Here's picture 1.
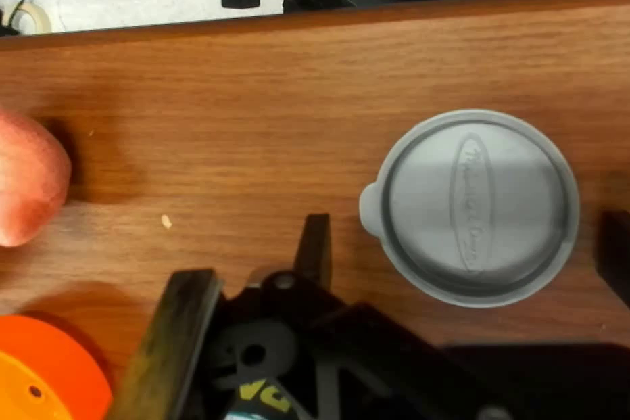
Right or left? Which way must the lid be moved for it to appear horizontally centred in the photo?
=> left
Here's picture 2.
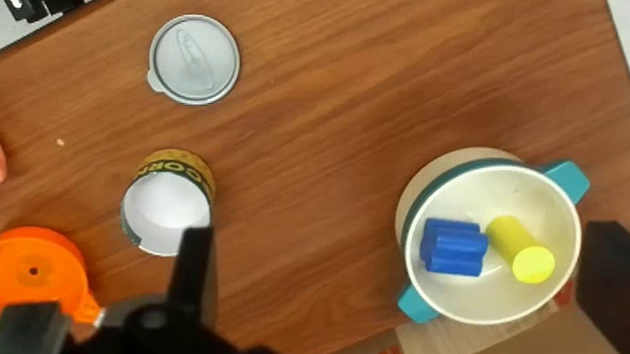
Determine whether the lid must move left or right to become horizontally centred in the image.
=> right
